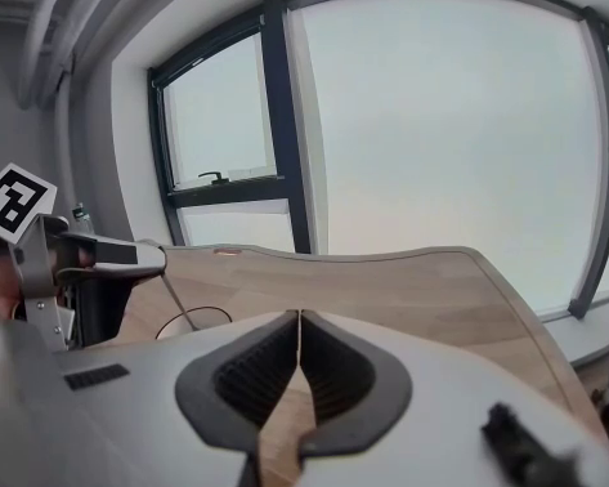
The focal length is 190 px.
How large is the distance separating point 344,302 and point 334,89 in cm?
78.6

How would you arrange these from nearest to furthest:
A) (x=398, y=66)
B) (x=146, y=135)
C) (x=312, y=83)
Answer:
1. (x=398, y=66)
2. (x=312, y=83)
3. (x=146, y=135)

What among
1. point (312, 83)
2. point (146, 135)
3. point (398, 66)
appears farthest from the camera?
point (146, 135)

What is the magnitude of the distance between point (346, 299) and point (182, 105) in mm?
1307

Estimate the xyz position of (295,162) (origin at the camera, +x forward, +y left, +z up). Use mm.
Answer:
(714, 35, 313)

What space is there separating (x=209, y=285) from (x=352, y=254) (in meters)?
0.656

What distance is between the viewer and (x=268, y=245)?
1015 millimetres

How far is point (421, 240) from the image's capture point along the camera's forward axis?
0.774m

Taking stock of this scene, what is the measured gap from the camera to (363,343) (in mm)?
79

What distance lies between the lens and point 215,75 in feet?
2.389

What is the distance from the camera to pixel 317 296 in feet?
1.137

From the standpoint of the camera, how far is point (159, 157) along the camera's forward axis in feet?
3.146

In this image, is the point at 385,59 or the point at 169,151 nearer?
the point at 385,59

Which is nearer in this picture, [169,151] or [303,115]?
[303,115]

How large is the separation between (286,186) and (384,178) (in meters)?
0.402

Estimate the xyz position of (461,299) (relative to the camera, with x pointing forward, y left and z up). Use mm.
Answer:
(270, -255, -99)

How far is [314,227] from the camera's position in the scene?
851 mm

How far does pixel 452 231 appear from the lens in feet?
2.342

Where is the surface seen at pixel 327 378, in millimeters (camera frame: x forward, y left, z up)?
(91, -12, -68)

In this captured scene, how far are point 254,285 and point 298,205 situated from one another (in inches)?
18.07

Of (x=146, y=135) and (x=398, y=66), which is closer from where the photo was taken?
(x=398, y=66)

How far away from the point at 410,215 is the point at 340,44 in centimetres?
77.9

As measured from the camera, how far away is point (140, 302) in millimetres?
355
